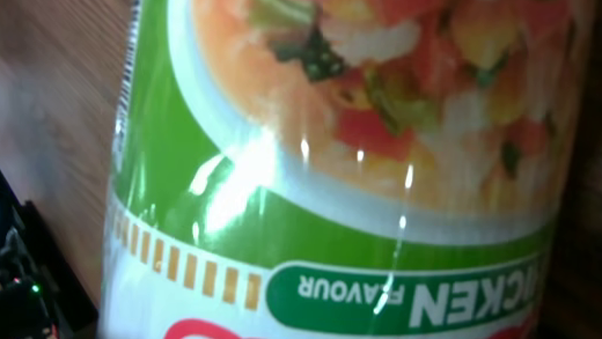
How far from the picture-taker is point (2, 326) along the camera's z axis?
0.405 meters

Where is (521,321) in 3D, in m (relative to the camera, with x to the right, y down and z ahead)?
(0.038, 0.026, 0.063)

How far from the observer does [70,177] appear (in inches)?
14.24

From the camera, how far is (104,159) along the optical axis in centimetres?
28.1

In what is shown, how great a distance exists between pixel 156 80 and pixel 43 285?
0.488 meters

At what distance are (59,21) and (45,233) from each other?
13.35 inches

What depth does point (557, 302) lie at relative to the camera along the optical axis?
0.087m

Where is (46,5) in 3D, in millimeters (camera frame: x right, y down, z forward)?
(-187, -121, 285)

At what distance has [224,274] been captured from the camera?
5.6cm

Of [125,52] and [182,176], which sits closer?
[182,176]

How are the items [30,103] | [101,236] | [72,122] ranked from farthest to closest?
[30,103] > [101,236] > [72,122]

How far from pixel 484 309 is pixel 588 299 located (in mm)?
45

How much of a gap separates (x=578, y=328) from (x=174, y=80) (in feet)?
0.339

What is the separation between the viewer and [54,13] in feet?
0.912

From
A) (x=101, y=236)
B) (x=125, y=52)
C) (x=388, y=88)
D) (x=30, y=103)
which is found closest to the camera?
(x=388, y=88)

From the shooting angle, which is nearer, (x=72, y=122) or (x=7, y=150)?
(x=72, y=122)

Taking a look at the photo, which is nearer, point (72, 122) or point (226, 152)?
point (226, 152)

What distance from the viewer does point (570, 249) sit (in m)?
0.082

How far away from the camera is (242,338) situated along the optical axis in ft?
0.182

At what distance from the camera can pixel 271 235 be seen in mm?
54

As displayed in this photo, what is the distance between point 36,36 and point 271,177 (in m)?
0.363

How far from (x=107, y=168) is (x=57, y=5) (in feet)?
0.388

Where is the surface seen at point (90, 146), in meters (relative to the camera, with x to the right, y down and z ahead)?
(-0.162, -0.018, 0.297)
